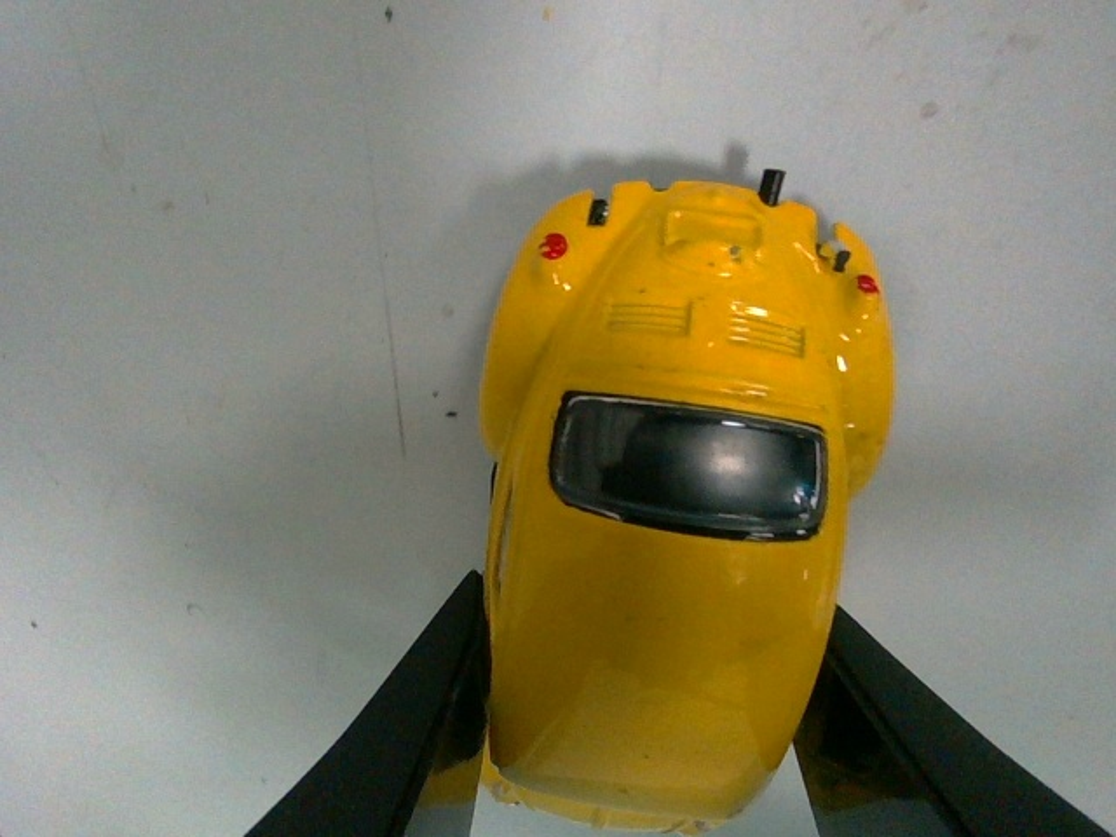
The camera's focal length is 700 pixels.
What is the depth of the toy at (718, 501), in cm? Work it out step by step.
Real size ≈ 3.8 cm
Edge pixels: (492, 501), (848, 501)
Apparent size = 848 - 492 = 356 px
Distance from the camera = focal length × real size / apparent size = 700 × 3.8 / 356 = 7.5 cm
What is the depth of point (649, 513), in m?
0.069
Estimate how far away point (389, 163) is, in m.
0.090
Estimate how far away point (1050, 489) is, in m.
0.094
